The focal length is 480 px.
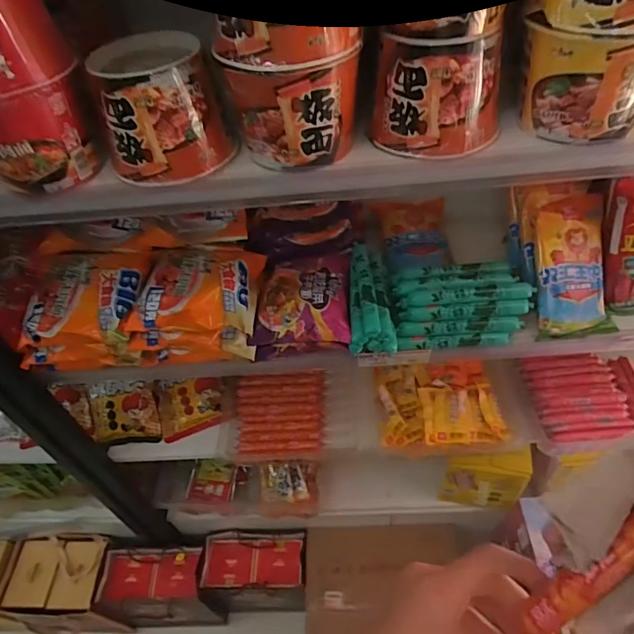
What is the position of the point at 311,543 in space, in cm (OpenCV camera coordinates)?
(-1.3, 57.2, 122.0)

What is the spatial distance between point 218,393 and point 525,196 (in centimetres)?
68.1

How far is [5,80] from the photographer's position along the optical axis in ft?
1.393

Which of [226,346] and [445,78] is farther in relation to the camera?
[226,346]

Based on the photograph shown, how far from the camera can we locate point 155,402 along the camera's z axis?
3.259ft

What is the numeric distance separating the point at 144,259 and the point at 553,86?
0.555m

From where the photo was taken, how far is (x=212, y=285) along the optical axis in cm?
65.8

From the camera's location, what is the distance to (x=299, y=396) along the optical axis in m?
0.960

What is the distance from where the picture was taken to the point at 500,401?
1.027 metres

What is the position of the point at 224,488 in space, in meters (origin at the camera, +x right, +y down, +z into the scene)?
(-0.233, 0.432, 1.217)

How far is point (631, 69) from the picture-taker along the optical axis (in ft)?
1.405

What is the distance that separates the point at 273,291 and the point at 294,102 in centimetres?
31.6

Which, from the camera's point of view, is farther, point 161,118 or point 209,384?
point 209,384

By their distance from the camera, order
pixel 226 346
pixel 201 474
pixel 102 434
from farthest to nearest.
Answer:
pixel 201 474 > pixel 102 434 > pixel 226 346

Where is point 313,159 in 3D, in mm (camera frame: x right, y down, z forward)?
(-4, -163, 499)

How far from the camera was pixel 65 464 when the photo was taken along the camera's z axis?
946mm

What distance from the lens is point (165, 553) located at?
1271mm

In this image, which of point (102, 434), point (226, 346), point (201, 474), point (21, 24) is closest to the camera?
point (21, 24)

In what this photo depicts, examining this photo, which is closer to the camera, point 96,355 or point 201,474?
point 96,355

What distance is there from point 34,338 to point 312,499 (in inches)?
27.54

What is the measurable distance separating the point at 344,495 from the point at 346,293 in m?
0.695

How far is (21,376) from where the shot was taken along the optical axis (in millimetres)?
779

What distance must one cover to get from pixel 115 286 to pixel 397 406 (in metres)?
0.549
